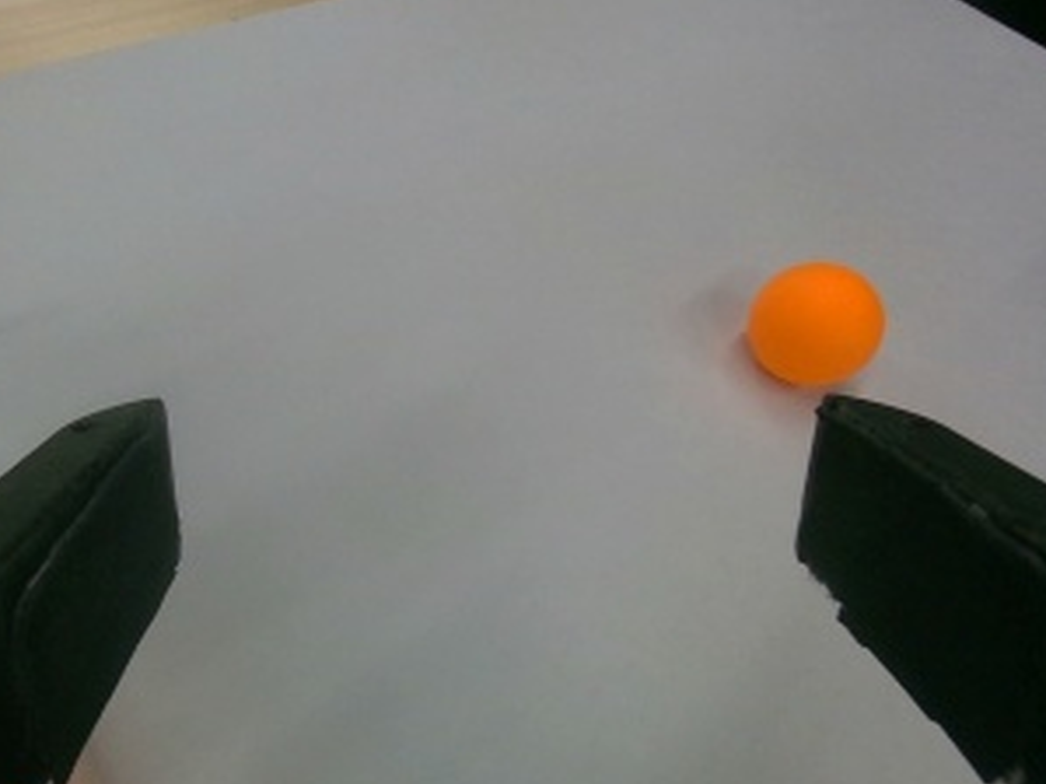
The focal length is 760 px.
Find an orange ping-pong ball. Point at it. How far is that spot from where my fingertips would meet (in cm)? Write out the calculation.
Where the fingertips would meet: pixel (478, 439), depth ≈ 11.4 cm
Orange ping-pong ball: pixel (816, 320), depth ≈ 23.3 cm
Forward = object depth - fingertip depth = 23.3 - 11.4 = 11.9 cm
Right of the fingertips ≈ 11.4 cm
Down from the fingertips ≈ -2.9 cm
Distance = √(forward² + right² + down²) = √(11.9² + 11.4² + (-2.9)²) = 16.7 cm
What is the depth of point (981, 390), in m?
0.270
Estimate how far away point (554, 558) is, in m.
0.211
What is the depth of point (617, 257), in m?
0.282
